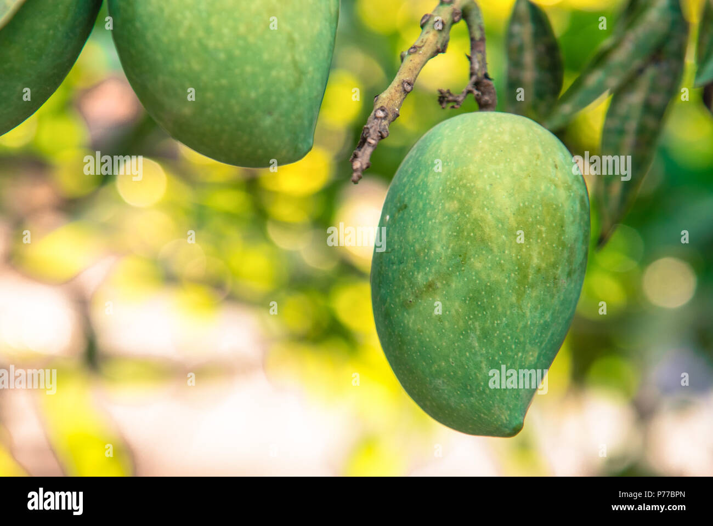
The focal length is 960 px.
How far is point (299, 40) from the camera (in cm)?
31.2
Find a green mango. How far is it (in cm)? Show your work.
Pixel: (479, 266)
Opposite edges: (459, 428), (499, 115)
Apparent span = √((499 - 459)² + (428 - 115)²) = 316 px
Physical span ≈ 10.8 cm
Distance = focal length × physical span / apparent span = 960 × 10.8 / 316 = 32.8 cm
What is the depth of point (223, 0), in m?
0.302
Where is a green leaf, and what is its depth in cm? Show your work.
Pixel: (638, 123)
Opposite edges: (599, 245), (679, 7)
Apparent span = √((679 - 599)² + (245 - 7)²) = 251 px
Physical span ≈ 10.4 cm
Distance = focal length × physical span / apparent span = 960 × 10.4 / 251 = 39.8 cm
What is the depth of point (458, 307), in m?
0.322
